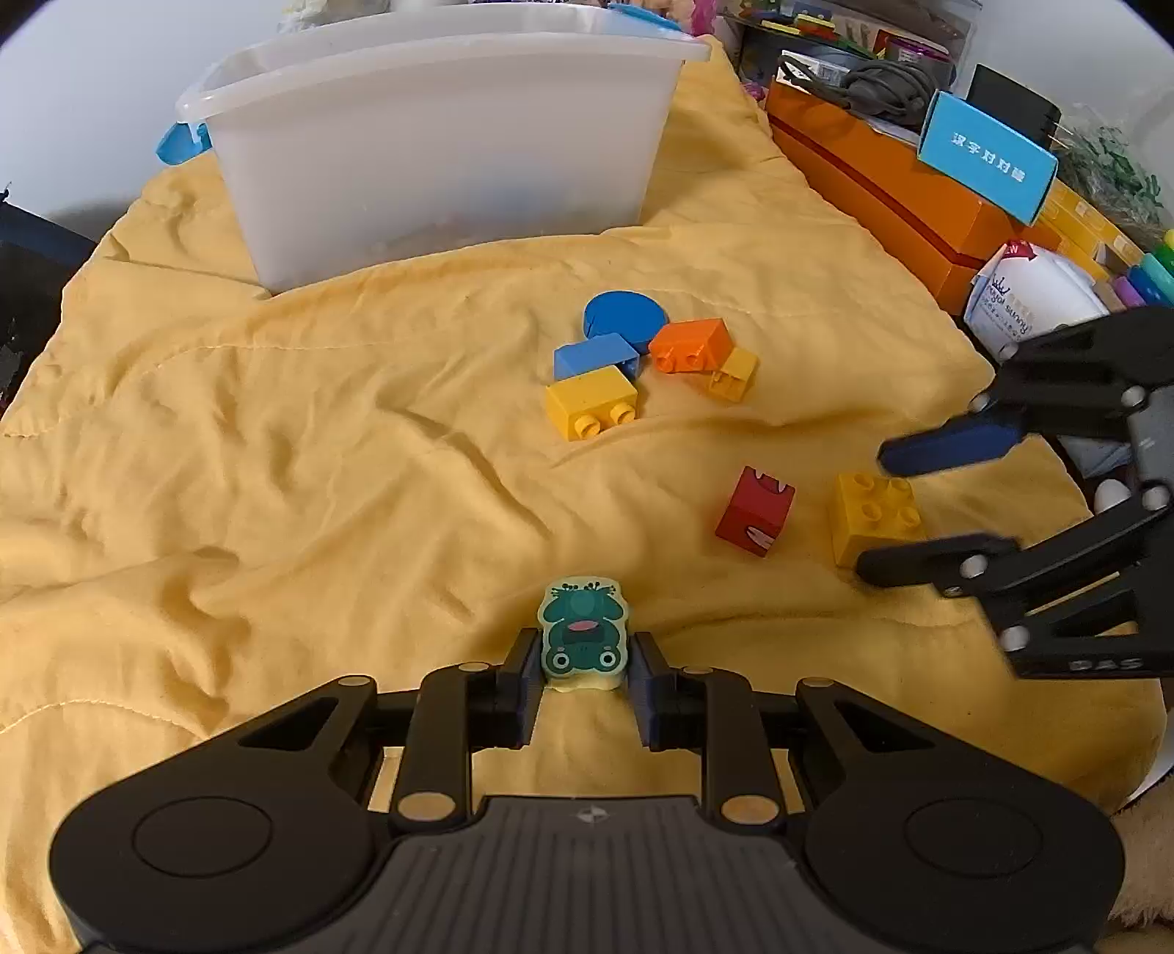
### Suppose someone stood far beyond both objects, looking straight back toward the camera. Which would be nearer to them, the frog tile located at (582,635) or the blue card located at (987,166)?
The blue card

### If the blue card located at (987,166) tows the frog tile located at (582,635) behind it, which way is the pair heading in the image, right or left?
Right

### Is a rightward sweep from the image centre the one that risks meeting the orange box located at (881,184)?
Yes

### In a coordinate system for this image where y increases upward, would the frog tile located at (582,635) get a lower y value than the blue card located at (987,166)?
Yes

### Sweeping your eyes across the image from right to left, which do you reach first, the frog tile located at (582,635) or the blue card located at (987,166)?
The blue card

